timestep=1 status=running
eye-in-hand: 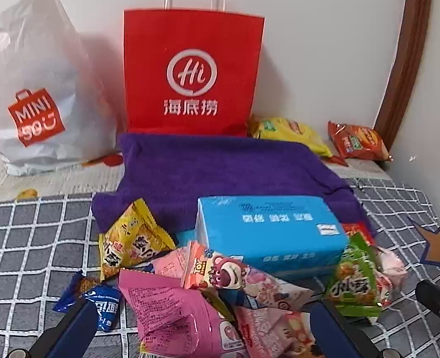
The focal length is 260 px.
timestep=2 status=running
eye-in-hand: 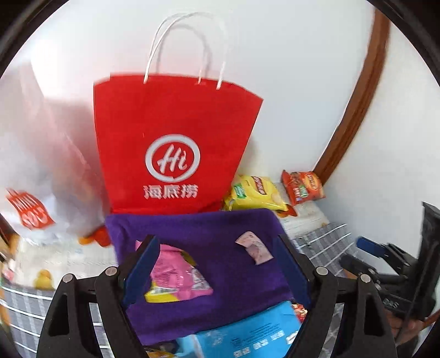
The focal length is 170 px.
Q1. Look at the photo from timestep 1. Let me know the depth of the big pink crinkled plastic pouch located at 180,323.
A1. It's about 154 mm away.

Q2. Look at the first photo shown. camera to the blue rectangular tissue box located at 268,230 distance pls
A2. 240 mm.

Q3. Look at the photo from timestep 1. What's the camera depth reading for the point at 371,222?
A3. Depth: 361 mm.

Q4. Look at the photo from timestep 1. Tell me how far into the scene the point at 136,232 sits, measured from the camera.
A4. Depth: 238 mm.

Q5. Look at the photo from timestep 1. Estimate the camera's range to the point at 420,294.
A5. I'd say 142 mm.

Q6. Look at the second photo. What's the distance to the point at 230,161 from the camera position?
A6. That's 281 mm.

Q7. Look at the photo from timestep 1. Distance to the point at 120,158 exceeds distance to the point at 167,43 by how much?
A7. Around 77 mm deeper.

